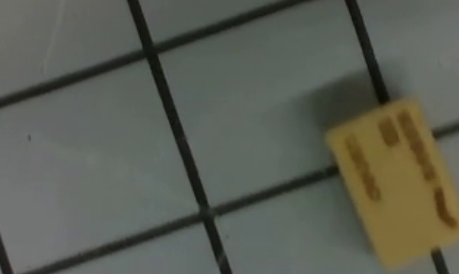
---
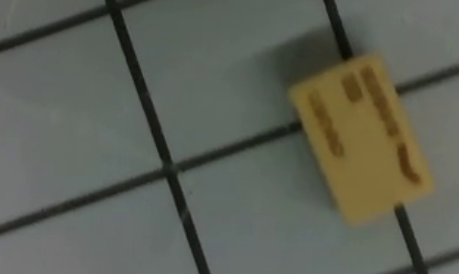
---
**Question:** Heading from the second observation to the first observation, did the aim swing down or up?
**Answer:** up

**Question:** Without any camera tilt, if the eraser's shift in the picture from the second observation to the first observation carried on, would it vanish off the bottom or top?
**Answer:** bottom

